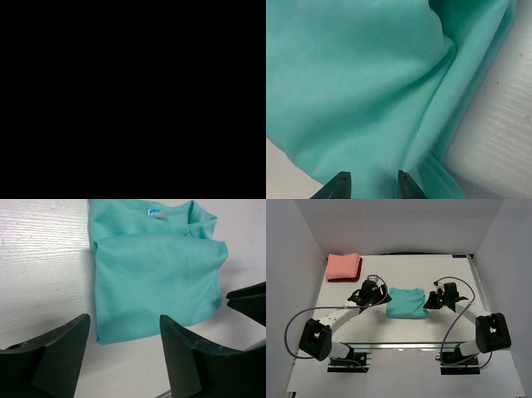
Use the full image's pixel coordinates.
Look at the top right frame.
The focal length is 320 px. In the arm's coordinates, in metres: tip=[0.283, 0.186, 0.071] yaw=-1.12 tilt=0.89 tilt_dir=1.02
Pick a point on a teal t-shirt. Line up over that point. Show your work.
Teal t-shirt: pixel (329, 57)
Spot straight below the gripper: (398, 170)
Gap right in the picture ~ -0.043 m
Gap up in the picture ~ 0.058 m
Picture right, in the arm's axes = (cos(yaw), sin(yaw)) = (cos(-1.12), sin(-1.12)) = (0.436, -0.900)
Picture up, in the arm's axes = (-sin(yaw), cos(yaw)) = (0.900, 0.436)
Move = gap right * picture right + gap up * picture up = -0.043 * (0.436, -0.900) + 0.058 * (0.900, 0.436) = (0.033, 0.064) m
Target = tip + move = (0.283, 0.186) + (0.033, 0.064) = (0.316, 0.250) m
Length of the move = sqrt(0.033**2 + 0.064**2) = 0.072 m
Lined up before moving (within 0.02 m)? 0.072 >= 0.02, so no
